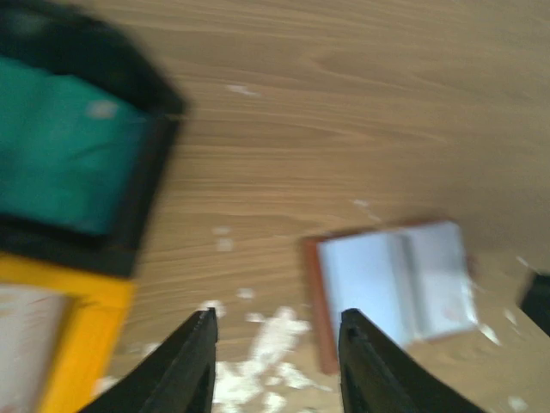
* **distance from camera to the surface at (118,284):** 0.188 m
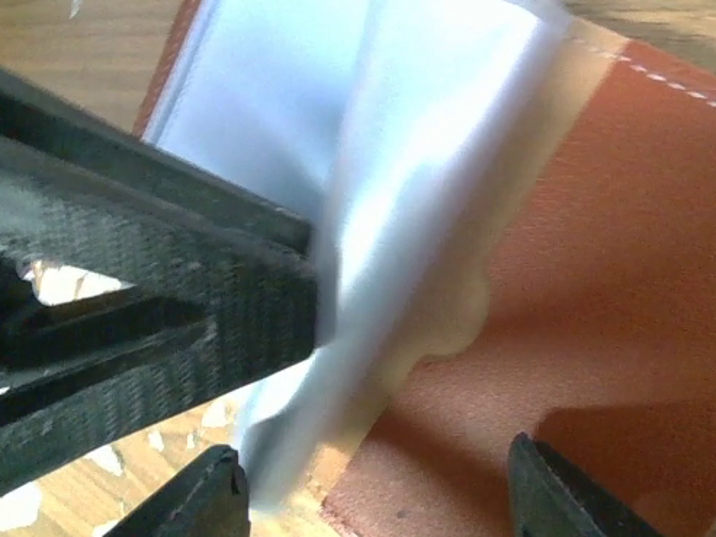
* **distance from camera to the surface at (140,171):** 0.098 m
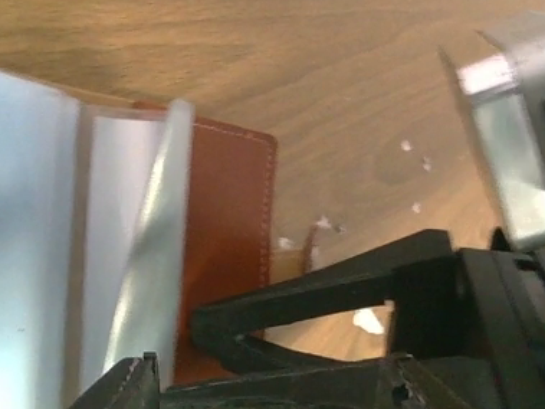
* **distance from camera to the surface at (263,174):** 0.201 m
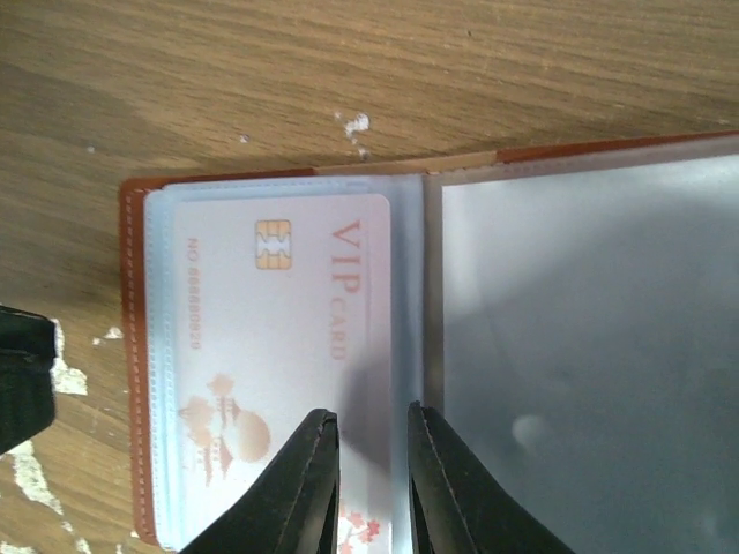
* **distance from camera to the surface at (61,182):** 0.135 m
